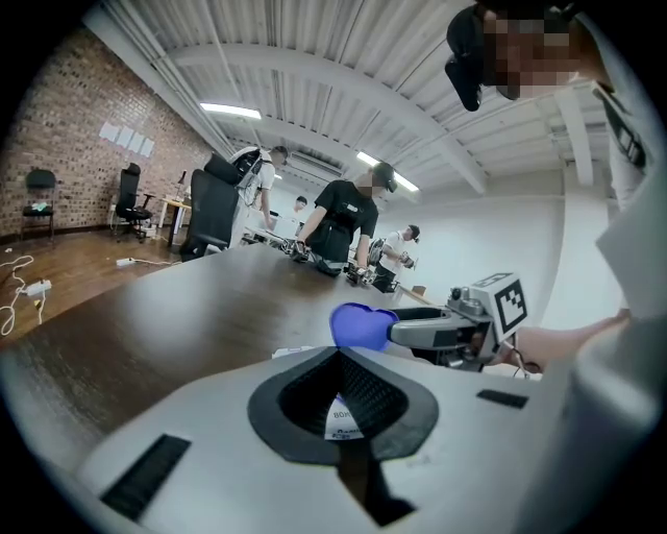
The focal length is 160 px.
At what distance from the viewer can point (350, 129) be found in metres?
2.27

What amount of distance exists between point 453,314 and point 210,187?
4.621 feet

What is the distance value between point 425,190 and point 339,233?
11.336ft

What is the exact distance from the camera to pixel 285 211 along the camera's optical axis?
4.97 metres

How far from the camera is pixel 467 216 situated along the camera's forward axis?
214.9 cm

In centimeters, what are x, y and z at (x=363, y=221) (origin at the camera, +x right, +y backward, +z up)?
(20.3, -107.0, 32.6)

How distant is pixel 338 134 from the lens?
2.49 metres

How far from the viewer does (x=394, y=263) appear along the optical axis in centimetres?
205.4

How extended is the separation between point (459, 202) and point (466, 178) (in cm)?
62.8

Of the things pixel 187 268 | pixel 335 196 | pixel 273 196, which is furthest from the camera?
pixel 273 196

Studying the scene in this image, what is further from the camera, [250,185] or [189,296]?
[250,185]

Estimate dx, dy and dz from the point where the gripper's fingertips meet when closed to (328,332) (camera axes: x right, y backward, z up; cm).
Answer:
(-1.8, -17.9, -7.0)

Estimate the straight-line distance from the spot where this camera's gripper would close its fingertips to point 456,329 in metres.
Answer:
0.13

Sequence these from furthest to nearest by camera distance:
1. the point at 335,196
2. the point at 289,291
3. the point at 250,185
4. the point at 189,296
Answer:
the point at 250,185
the point at 335,196
the point at 289,291
the point at 189,296

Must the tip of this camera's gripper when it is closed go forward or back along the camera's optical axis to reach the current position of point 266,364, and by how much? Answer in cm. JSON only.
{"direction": "back", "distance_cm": 3.2}

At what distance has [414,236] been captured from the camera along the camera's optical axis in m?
2.00

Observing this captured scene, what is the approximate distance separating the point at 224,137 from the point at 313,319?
195.23 inches

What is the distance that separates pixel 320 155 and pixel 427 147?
2.58 meters

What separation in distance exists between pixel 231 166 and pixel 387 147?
2.66 metres

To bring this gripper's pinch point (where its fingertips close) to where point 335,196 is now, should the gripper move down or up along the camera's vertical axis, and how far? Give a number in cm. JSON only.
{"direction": "up", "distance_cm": 52.8}

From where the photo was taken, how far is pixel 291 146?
338.2 centimetres

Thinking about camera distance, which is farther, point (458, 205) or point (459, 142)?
point (458, 205)

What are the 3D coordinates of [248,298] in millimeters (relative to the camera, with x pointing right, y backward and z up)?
(-167, -283, -60)

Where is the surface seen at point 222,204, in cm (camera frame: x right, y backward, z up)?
(-88.0, -104.1, 49.8)

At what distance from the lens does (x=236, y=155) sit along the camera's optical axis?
132.7 cm

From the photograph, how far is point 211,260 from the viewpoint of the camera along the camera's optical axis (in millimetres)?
368
